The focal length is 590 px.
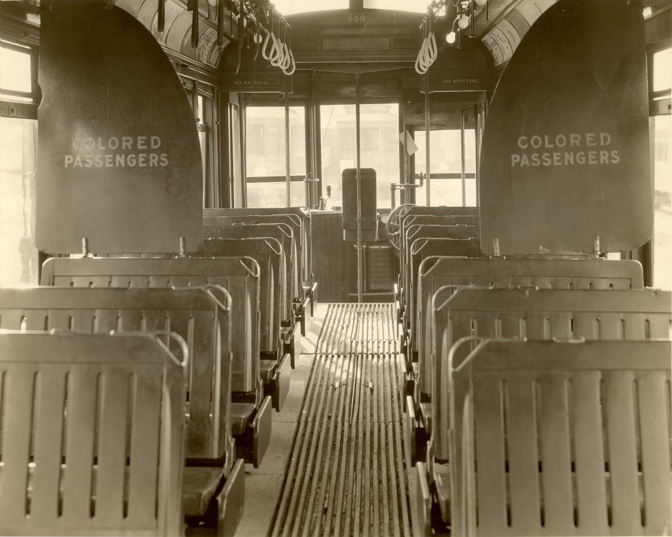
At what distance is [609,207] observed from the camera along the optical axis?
2.57 m

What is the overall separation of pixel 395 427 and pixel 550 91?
203cm

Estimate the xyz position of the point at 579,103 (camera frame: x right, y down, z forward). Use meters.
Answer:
(1.06, -0.73, 2.57)

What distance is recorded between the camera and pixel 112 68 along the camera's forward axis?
2.58 metres

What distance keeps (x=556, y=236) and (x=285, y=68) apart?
488 cm

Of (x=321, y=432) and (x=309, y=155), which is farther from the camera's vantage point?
(x=309, y=155)

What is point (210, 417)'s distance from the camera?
6.86ft

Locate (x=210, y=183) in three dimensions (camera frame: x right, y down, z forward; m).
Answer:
(-1.53, -1.03, 7.14)

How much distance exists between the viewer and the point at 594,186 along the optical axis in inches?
101

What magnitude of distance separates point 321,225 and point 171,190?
510 cm

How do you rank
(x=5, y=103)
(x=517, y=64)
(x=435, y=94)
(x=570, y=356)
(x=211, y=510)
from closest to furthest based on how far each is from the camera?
(x=570, y=356)
(x=211, y=510)
(x=517, y=64)
(x=5, y=103)
(x=435, y=94)

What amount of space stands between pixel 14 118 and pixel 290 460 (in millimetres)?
2364

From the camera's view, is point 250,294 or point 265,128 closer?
point 250,294

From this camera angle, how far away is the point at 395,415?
12.0 feet

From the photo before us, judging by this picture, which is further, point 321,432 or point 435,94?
point 435,94

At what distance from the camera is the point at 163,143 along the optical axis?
2588 mm

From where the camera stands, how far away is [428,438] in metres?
2.52

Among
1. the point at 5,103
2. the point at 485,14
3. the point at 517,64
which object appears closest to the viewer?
the point at 517,64

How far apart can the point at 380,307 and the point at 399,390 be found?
9.28 feet

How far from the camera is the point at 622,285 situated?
2.74m

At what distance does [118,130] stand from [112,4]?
533 millimetres

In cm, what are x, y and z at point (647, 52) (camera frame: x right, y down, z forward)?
(189, -131, 356)

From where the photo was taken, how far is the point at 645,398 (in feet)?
5.16
